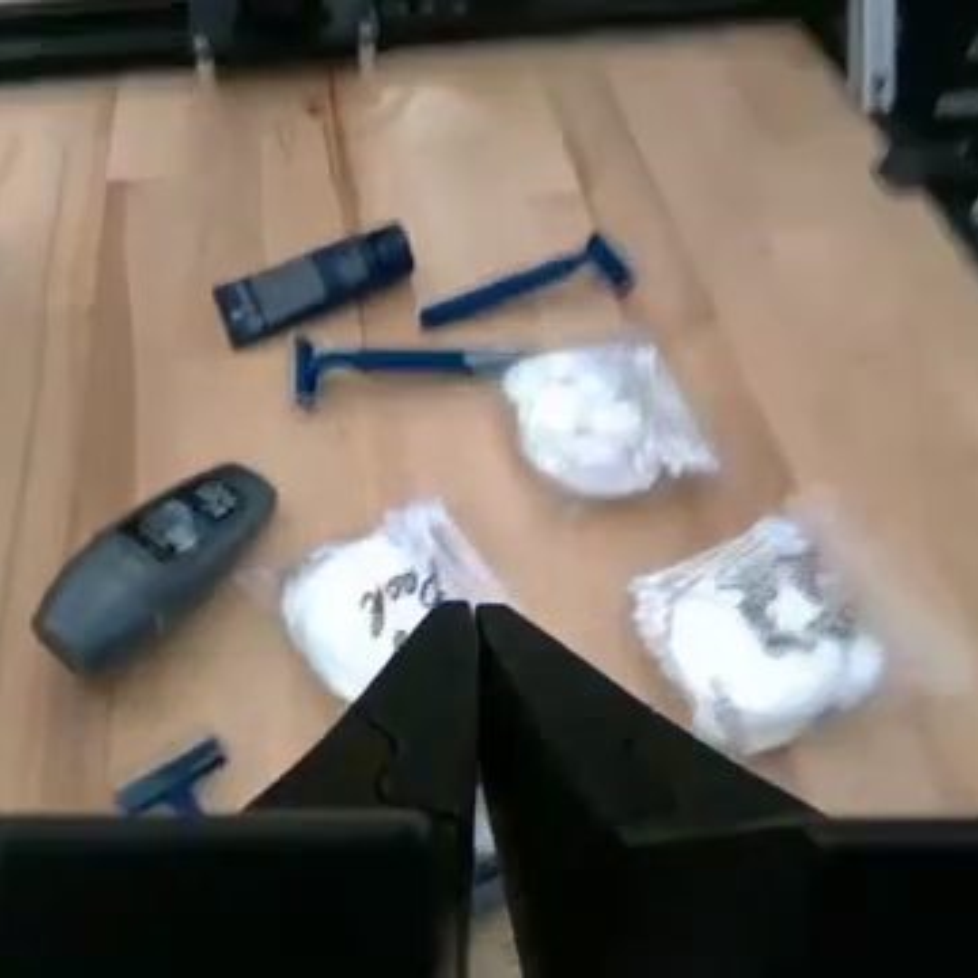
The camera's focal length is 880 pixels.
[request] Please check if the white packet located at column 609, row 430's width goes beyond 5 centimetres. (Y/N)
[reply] Y
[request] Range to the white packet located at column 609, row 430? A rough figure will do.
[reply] The camera is 38 centimetres from the white packet located at column 609, row 430.
